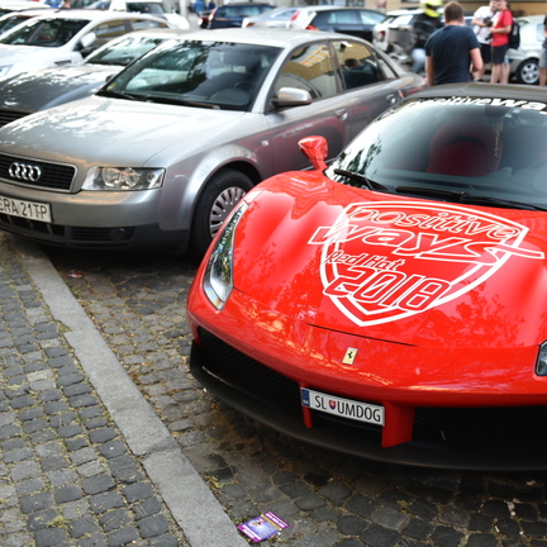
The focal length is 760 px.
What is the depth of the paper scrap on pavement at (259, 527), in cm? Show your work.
Edges: (237, 528), (288, 524)
Real span ≈ 18.7 cm
Span in pixels = √((288 − 237)² + (528 − 524)²) = 51 px
Depth = focal length × real span ÷ span in pixels = 760 × 18.7 ÷ 51 = 278.7 cm
